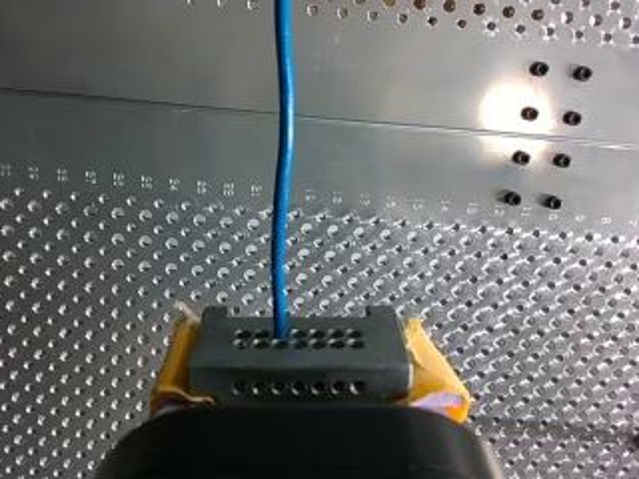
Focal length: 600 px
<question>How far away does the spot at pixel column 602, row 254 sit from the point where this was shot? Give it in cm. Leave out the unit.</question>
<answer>46.8</answer>
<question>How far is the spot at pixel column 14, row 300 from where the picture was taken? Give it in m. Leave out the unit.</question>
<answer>0.452</answer>
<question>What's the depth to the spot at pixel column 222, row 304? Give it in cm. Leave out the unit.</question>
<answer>46.2</answer>
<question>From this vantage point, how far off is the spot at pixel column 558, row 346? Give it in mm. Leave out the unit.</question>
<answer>488</answer>
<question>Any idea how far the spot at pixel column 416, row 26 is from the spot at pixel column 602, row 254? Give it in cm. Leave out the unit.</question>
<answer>22.1</answer>
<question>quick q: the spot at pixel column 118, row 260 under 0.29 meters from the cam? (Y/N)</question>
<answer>N</answer>
